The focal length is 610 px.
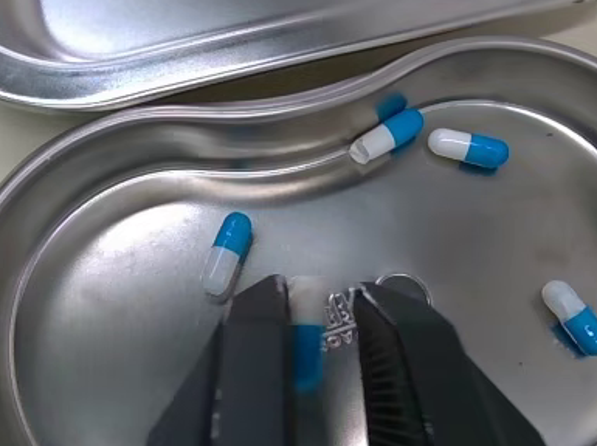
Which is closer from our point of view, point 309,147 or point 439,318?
point 439,318

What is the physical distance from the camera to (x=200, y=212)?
0.512ft

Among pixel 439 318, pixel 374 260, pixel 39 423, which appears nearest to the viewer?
pixel 439 318

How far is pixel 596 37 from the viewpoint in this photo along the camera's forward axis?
0.185 meters

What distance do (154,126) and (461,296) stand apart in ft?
0.282

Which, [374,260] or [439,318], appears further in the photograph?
[374,260]

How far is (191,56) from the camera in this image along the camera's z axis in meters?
0.146

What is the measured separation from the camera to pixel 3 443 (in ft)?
0.400

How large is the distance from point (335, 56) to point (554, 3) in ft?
0.197

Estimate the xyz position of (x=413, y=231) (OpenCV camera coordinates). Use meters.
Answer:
(0.029, 0.002, 0.158)

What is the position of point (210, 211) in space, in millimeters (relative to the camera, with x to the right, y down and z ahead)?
(-23, -3, 156)

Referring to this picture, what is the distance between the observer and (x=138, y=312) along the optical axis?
0.147m

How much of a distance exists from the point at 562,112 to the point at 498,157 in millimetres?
24

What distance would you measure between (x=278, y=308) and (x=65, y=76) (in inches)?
3.60

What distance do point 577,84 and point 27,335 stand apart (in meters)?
0.150

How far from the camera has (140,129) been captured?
5.57 inches

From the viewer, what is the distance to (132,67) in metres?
0.145

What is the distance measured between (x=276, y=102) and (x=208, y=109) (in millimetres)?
16

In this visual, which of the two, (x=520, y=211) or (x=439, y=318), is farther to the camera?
(x=520, y=211)

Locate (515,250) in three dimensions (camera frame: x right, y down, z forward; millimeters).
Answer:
(56, 7, 158)

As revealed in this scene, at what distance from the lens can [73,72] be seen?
5.68 inches

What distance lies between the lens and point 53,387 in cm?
13.7

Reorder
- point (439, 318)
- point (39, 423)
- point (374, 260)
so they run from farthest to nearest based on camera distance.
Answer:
point (374, 260) > point (39, 423) > point (439, 318)
